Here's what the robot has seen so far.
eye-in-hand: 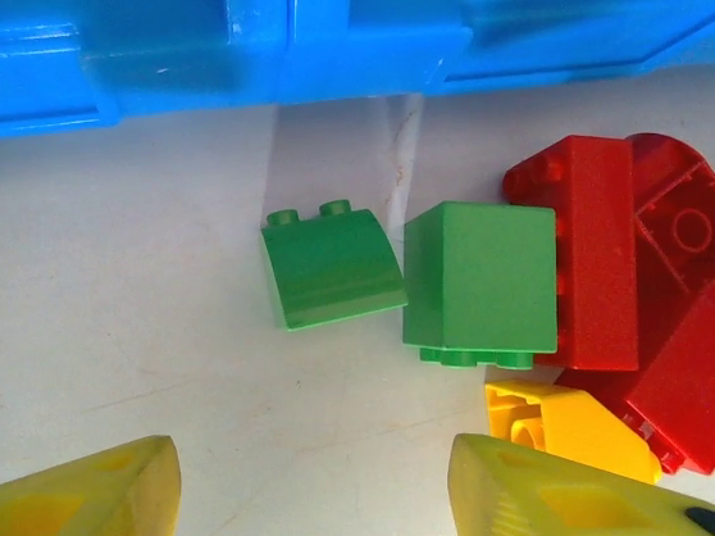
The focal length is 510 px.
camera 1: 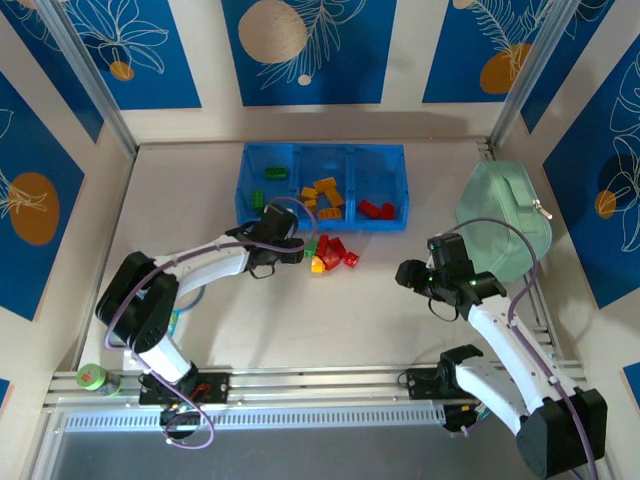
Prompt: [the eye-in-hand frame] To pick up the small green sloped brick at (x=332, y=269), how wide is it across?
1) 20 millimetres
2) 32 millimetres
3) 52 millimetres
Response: 2

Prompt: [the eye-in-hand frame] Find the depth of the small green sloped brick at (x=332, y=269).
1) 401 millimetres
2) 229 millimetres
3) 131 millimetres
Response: 3

